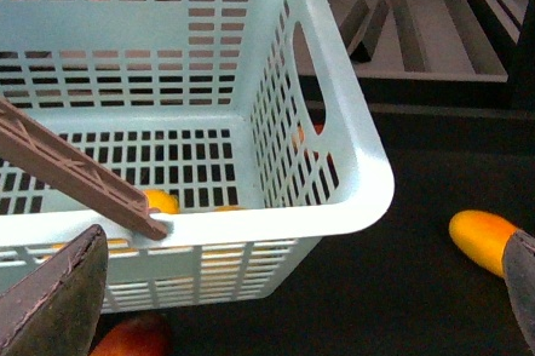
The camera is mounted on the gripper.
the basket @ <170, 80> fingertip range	42.3 cm
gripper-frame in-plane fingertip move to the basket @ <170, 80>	left 10.9 cm / down 13.0 cm
